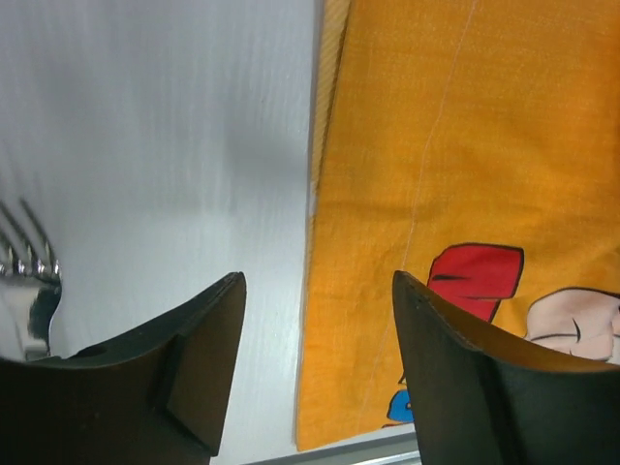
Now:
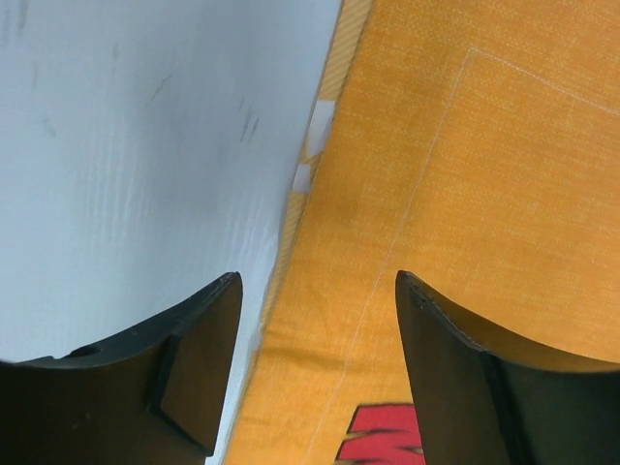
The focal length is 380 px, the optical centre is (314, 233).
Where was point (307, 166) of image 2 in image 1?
out of view
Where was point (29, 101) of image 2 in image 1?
out of view
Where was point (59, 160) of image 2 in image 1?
out of view
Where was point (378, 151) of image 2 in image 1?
out of view
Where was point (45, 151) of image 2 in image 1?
out of view
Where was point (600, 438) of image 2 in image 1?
on the gripper
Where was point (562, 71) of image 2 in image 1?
out of view
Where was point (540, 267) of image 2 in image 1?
out of view
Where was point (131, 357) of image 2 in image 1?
on the gripper
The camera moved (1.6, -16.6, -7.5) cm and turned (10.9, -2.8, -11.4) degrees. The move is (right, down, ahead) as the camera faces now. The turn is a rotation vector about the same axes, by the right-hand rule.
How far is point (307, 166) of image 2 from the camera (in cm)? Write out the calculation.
Same point in image 1: out of view, so can't triangulate
Depth ≈ 16.8 cm
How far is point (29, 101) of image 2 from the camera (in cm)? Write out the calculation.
Same point in image 1: out of view, so can't triangulate
Depth ≈ 14.5 cm
